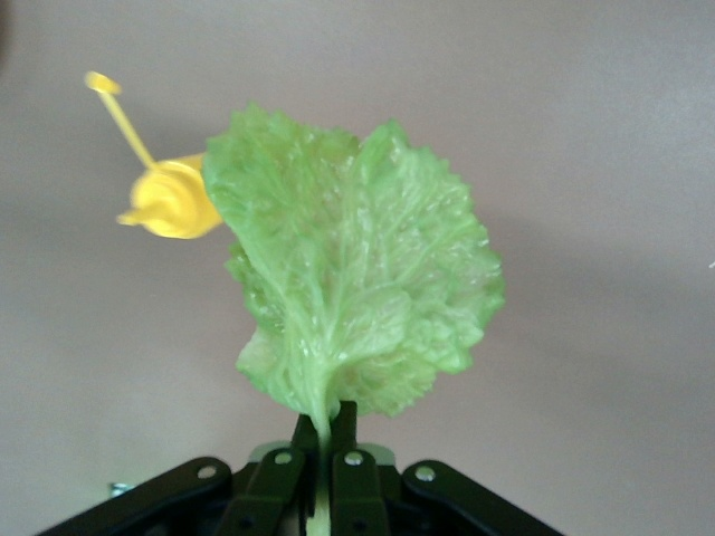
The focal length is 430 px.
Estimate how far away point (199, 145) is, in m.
0.383
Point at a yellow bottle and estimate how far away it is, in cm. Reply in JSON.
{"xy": [172, 207], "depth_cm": 24.4}
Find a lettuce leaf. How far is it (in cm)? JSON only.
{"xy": [363, 261], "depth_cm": 12.8}
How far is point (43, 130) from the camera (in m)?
0.406
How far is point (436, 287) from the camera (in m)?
0.135
